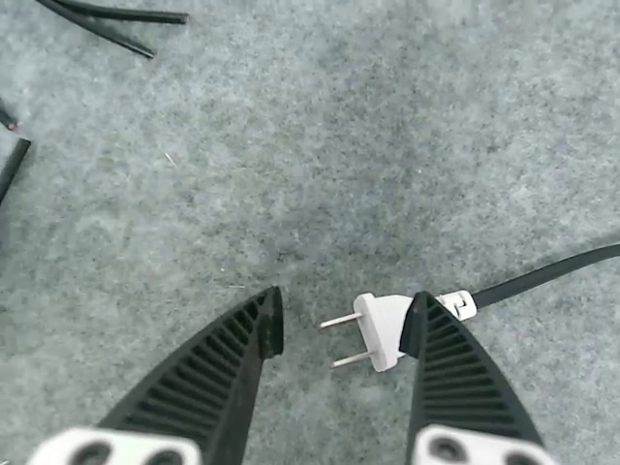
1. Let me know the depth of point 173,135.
16.3 centimetres from the camera.
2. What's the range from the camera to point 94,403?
I'd say 14.6 centimetres.
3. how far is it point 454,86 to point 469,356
It comes to 11.1 centimetres.
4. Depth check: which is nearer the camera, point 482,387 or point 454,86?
It's point 482,387.
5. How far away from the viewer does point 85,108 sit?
Depth: 16.3 centimetres.
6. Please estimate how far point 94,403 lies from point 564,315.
It comes to 16.7 centimetres.
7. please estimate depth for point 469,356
10.7 centimetres, roughly.
